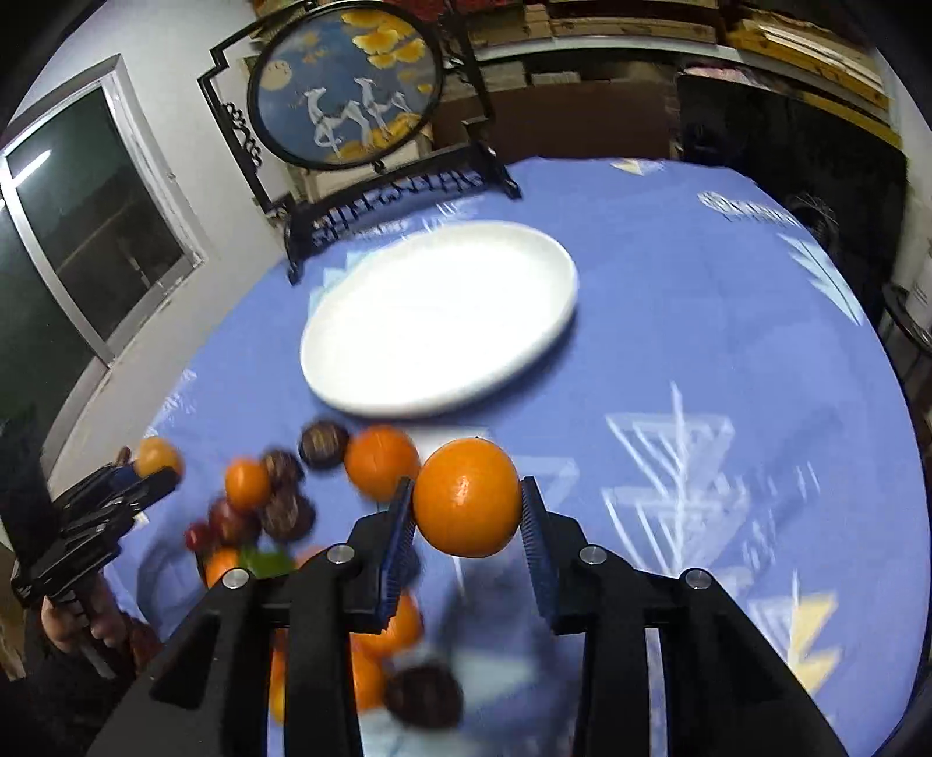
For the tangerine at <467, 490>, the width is three centimetres.
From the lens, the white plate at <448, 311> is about thirty-three centimetres away.
